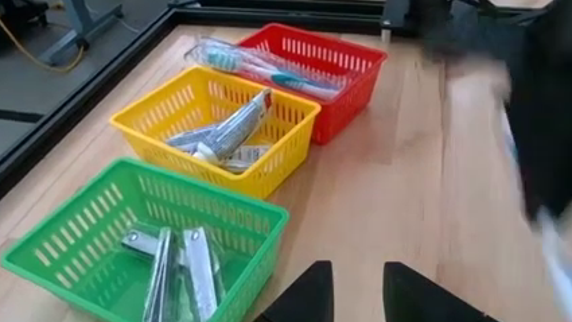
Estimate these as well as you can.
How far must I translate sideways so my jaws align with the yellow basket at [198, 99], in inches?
left 5
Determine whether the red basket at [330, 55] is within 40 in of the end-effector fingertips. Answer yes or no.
yes
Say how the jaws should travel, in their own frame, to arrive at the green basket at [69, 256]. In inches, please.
left 7; down 3; forward 7
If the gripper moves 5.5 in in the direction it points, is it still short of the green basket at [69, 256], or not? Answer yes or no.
yes
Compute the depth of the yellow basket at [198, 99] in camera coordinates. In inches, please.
17
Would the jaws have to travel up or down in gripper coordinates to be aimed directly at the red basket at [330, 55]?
up
